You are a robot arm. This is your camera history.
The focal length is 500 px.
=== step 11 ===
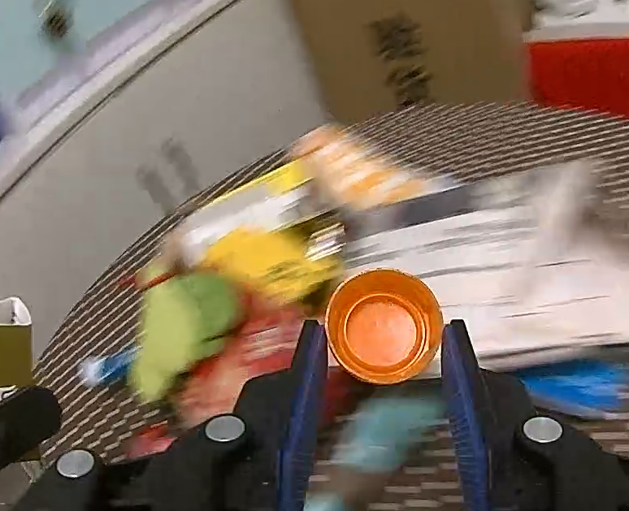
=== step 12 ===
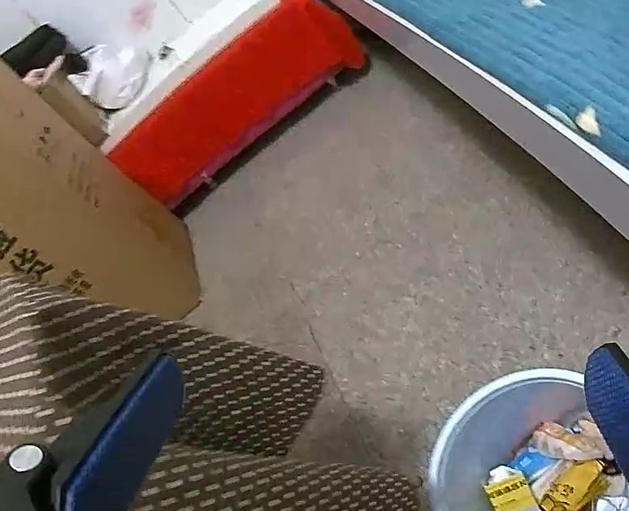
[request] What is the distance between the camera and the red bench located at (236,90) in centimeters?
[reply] 138.7 centimetres
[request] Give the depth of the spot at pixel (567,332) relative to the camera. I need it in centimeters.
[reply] 77.5 centimetres
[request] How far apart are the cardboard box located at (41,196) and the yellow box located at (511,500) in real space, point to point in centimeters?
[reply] 110.9 centimetres
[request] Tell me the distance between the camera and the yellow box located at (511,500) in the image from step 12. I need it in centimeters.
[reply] 59.4 centimetres
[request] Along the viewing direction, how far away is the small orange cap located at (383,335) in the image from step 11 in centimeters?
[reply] 12.7 centimetres
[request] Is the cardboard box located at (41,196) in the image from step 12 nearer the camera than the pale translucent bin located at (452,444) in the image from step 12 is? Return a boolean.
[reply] False
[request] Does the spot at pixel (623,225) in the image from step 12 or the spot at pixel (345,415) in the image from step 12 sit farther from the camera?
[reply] The spot at pixel (345,415) in the image from step 12
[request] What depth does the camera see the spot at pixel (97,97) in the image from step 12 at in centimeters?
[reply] 138.3 centimetres
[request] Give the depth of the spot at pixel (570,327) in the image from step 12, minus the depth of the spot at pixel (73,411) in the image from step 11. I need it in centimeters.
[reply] 45.4 centimetres
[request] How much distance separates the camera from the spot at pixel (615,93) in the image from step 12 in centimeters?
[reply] 44.6 centimetres
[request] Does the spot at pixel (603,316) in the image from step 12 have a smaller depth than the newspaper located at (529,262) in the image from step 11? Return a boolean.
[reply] False
